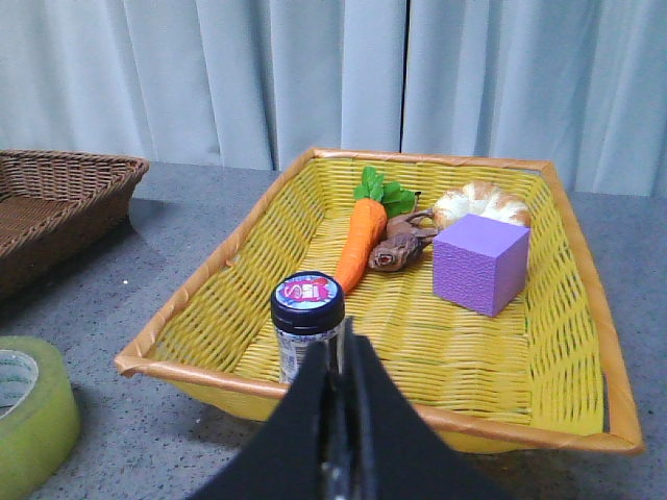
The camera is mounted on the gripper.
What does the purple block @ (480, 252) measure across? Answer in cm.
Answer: around 8.5cm
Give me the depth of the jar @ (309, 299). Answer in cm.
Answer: around 32.2cm
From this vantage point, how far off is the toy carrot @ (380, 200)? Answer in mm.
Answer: around 559mm
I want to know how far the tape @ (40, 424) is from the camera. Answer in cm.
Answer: around 30.6cm
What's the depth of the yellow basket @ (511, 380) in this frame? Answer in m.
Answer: around 0.366m
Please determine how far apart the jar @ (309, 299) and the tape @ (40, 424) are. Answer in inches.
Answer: around 6.9in
